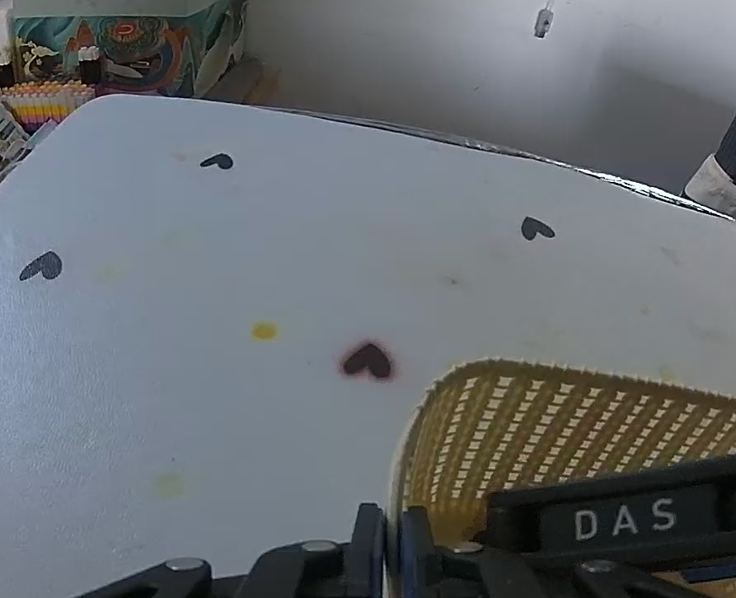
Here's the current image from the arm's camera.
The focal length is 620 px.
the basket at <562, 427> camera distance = 8.7 inches
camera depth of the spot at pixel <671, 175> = 46.2 inches
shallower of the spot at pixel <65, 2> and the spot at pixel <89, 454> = the spot at pixel <89, 454>
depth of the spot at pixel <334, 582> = 3.7 inches
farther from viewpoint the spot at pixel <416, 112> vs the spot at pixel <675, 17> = the spot at pixel <416, 112>
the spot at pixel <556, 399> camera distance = 8.6 inches
